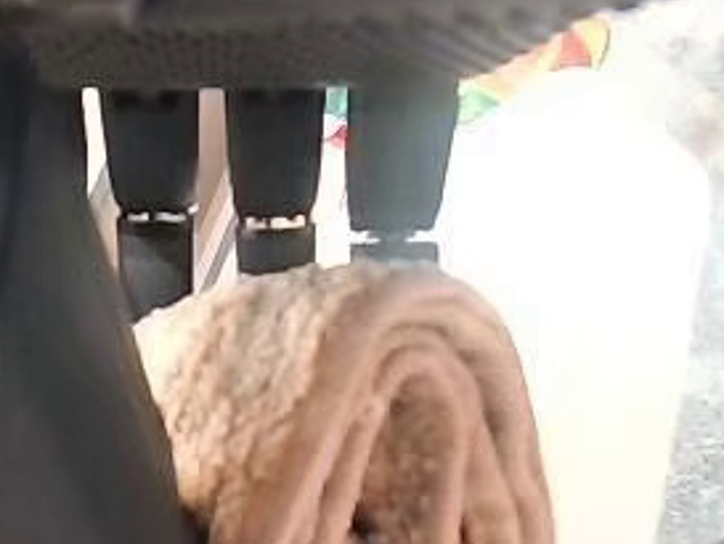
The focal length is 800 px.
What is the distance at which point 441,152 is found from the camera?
132 millimetres

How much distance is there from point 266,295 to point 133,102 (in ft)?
0.135

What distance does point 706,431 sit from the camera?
79.0 centimetres

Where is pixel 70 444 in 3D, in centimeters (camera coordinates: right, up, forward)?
(-2.6, -1.5, 6.7)

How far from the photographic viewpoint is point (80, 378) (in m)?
0.067

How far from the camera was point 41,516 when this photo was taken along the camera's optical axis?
0.222ft

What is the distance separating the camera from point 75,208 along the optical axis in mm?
66

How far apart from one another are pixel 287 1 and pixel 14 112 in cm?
2.3

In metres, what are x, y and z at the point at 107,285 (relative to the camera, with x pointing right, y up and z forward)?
(-0.023, -0.001, 0.071)

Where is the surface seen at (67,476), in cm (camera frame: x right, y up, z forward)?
(-2.6, -1.8, 6.8)

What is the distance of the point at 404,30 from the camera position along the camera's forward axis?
70 millimetres

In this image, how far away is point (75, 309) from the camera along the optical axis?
6.6 cm

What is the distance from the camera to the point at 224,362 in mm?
96

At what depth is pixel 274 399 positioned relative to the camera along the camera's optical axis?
0.092 meters
